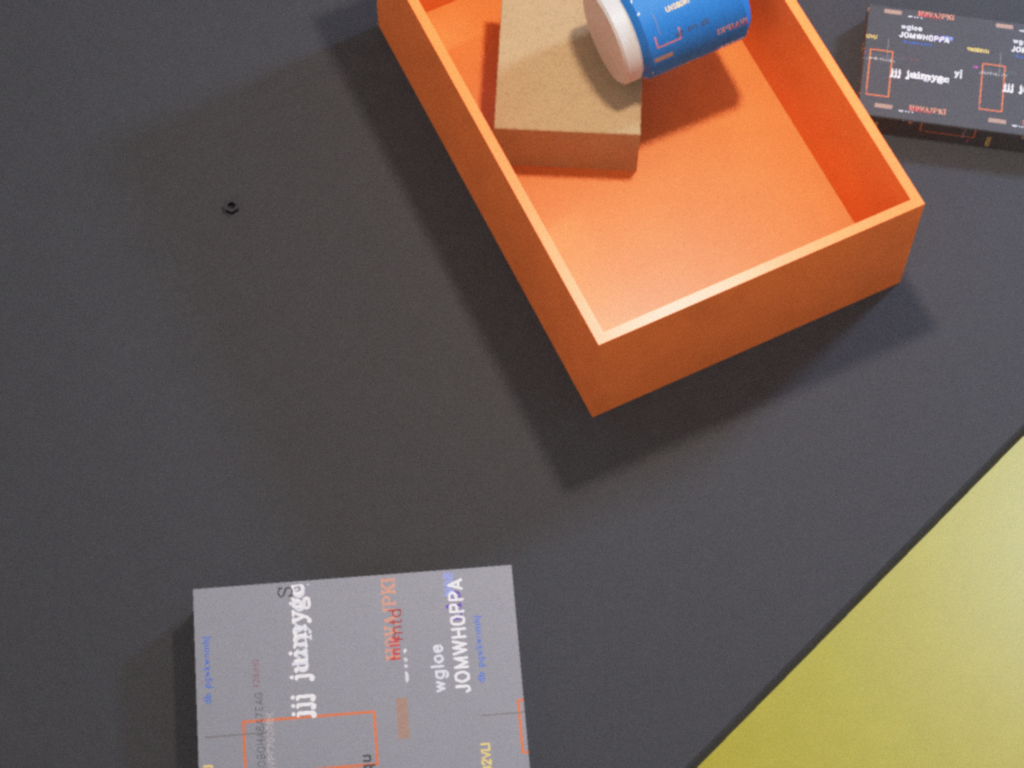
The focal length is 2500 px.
Q1. depth from camera for the surface at (252, 139)
In metres, please. Roughly is fine.
A1. 1.9

Q2. Guess how far the surface at (669, 260) is from the lens. In metres, please. Roughly is fine.
A2. 1.9

Q3. Find the distance between the surface at (371, 650) and the box at (561, 92). In metres, please. Roughly is fine.
A3. 0.5

Q4. Measure the surface at (459, 738) to the surface at (653, 47), straight line. In metres, please. Roughly is fine.
A4. 0.5

Q5. What distance separates the box at (561, 92) from the camera? In metres, please. Roughly is fine.
A5. 1.9

Q6. What distance separates the surface at (653, 47) from the camera? In metres, please. Roughly is fine.
A6. 1.8

